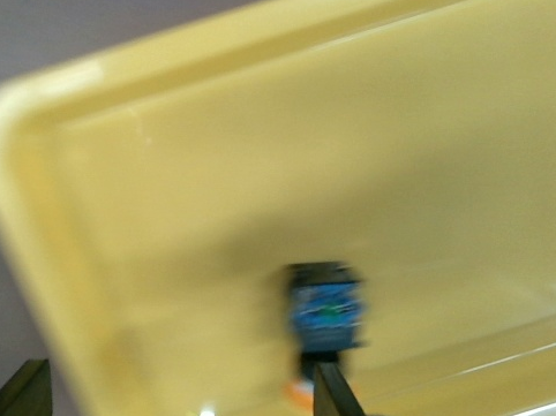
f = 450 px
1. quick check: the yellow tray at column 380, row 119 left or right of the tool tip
I'm going with right.
